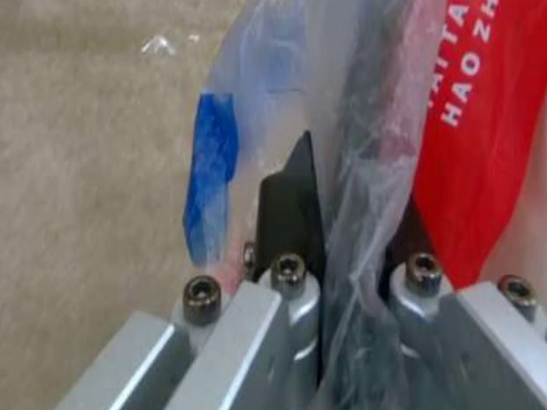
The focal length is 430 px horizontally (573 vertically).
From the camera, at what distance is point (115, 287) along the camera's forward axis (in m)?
0.53

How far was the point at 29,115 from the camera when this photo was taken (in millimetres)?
561

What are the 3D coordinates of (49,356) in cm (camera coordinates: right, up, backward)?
(-23.8, -12.0, -47.4)

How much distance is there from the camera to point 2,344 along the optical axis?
461 millimetres

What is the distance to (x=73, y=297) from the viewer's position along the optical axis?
0.50 m

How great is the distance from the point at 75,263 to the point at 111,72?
0.23 m

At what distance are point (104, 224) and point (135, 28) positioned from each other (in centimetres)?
26.2

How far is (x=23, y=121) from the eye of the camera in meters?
0.56

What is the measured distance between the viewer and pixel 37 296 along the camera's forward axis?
0.49 m

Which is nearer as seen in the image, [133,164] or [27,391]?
[27,391]

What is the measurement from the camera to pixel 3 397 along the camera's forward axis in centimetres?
44.6

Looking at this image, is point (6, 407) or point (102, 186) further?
point (102, 186)

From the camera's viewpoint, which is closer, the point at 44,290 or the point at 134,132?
the point at 44,290

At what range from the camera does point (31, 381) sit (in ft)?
1.51

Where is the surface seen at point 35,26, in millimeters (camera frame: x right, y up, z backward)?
(-338, 191, -610)

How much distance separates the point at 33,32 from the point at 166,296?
0.34m

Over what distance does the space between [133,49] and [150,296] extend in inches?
11.75

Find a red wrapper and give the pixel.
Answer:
(492,72)
